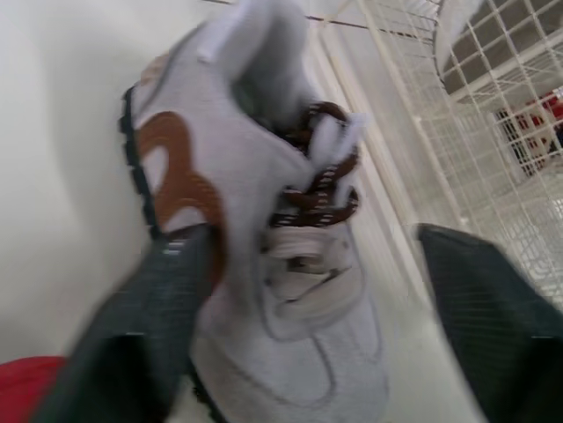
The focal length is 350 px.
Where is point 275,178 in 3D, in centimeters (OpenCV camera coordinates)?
(-0.2, -1.0, 10.1)

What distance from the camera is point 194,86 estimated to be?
10.1 cm

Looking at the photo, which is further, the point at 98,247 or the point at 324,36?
the point at 324,36

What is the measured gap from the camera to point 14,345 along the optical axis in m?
0.092

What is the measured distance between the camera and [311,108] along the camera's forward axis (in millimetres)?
132

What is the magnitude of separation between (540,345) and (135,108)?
12.4cm

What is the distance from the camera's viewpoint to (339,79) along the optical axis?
0.241 m

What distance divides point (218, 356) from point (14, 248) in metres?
0.068

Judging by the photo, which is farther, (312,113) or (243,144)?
(312,113)

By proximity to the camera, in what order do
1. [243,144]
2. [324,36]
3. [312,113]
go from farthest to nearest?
[324,36]
[312,113]
[243,144]

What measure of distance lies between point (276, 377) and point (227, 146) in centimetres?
7.1

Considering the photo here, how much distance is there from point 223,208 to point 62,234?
5.5cm

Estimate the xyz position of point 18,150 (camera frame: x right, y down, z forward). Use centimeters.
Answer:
(-8.4, -2.0, 10.9)

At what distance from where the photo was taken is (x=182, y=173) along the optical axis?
0.099 metres

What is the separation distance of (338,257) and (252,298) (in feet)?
0.097

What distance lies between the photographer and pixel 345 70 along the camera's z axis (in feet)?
0.813

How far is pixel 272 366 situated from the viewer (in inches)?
4.20

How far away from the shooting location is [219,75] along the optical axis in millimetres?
101

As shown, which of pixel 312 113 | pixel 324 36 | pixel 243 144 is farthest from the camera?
pixel 324 36

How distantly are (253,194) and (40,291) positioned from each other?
68mm

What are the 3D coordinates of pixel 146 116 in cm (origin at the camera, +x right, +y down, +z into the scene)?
(-4.3, -3.0, 11.0)

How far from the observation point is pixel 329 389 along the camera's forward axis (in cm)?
11.7

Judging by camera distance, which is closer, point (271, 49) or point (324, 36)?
point (271, 49)
